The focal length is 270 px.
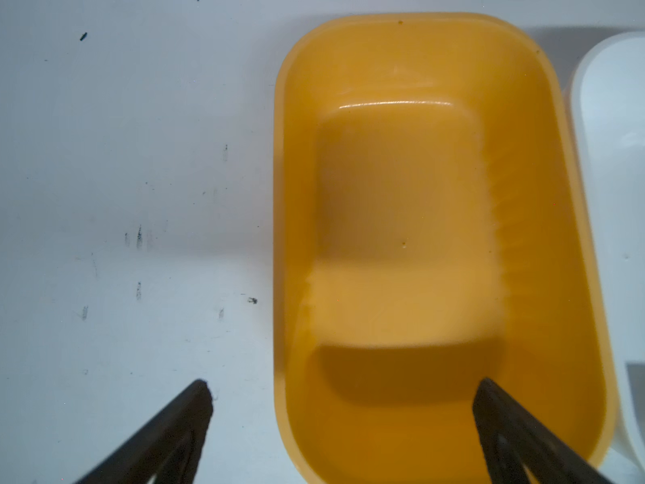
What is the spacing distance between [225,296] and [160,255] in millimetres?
58

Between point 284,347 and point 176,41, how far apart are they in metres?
0.257

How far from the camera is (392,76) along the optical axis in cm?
18.8

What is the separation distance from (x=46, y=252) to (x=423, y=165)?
0.958ft

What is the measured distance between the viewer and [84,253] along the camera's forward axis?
21.7cm

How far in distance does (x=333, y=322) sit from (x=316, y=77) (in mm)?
160

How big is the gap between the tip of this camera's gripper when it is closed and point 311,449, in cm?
6.1

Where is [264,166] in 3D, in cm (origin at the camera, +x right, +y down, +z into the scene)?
(-4.5, -5.6, 21.9)

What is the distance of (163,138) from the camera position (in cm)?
22.8

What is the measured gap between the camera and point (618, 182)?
19.3 cm

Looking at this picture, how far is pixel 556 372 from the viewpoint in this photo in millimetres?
158

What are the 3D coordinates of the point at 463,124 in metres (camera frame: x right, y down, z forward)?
(0.113, -0.088, 0.208)

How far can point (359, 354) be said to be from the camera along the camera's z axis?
19.0 centimetres

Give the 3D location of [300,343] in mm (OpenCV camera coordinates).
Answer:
(-14, 64, 187)

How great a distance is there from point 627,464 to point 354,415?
7.28 inches

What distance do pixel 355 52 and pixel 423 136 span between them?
7.9cm

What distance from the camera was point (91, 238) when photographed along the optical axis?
21.8cm

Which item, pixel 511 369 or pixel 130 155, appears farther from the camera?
pixel 130 155

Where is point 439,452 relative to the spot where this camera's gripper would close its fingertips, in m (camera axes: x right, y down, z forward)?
(0.062, 0.064, 0.059)

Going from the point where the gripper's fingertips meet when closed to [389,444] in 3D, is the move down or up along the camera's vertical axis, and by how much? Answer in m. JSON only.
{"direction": "down", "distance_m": 0.065}

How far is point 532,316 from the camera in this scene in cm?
17.7

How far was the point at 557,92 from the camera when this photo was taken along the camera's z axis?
15.0cm

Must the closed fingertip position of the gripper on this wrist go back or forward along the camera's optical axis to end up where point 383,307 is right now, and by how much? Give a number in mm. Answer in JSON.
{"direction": "forward", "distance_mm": 99}

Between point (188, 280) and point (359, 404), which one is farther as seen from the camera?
point (188, 280)

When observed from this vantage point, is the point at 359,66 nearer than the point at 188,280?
Yes
